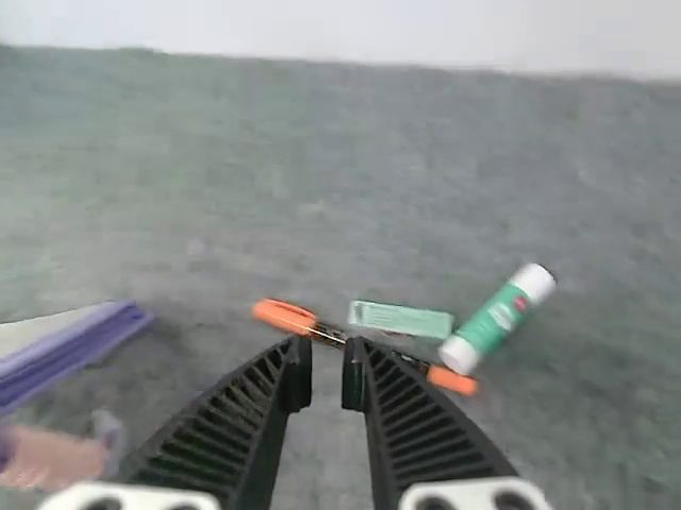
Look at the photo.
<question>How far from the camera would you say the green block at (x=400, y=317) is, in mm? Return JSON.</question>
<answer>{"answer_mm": 294}</answer>
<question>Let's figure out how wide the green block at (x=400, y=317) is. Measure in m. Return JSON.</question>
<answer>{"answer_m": 0.017}</answer>
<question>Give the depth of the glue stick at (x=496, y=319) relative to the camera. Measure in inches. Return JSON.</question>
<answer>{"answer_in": 11.1}</answer>
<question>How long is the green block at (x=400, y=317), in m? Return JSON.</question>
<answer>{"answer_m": 0.067}</answer>
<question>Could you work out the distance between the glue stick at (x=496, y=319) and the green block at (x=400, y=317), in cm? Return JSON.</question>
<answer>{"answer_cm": 5.6}</answer>
